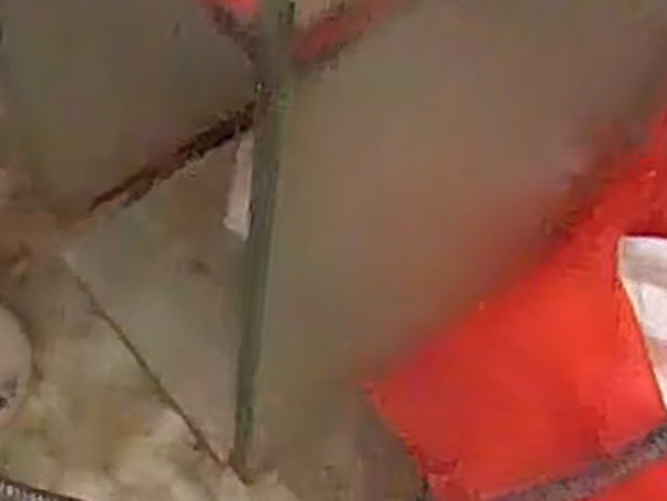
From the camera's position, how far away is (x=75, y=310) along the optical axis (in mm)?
1010

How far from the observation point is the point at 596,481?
1.852 ft

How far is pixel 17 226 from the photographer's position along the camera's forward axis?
38.72 inches

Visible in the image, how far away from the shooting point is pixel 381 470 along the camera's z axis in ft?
2.954

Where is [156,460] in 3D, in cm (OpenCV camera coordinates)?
(-15.1, 17.7, 96.0)

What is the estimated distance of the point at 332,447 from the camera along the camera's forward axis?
2.946 feet

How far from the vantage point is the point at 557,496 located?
0.582m

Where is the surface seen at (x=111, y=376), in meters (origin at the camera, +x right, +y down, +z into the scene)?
(-0.204, 0.114, 1.026)

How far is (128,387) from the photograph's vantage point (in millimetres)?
1024

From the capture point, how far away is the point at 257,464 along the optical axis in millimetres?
907

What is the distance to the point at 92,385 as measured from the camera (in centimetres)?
102.4

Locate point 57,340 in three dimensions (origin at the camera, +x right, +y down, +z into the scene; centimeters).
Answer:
(-25.2, 8.2, 101.7)
